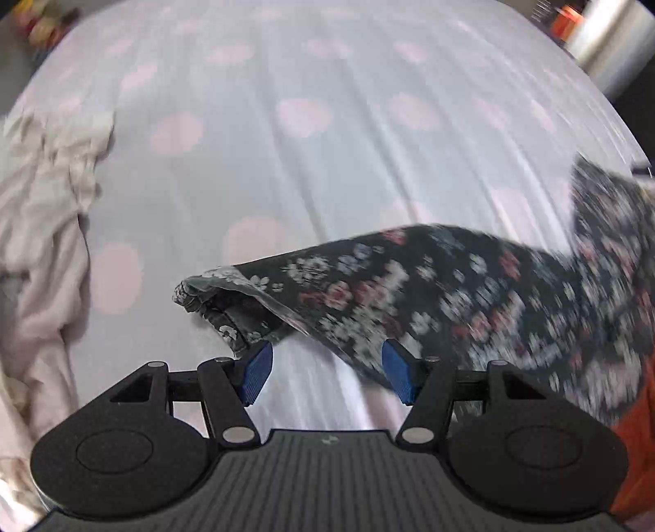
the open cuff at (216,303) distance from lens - 20.8 centimetres
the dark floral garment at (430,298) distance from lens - 23.4 centimetres
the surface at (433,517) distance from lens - 3.7 centimetres
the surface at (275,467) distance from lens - 5.0 centimetres
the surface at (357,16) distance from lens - 37.8 centimetres
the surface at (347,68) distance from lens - 31.1 centimetres
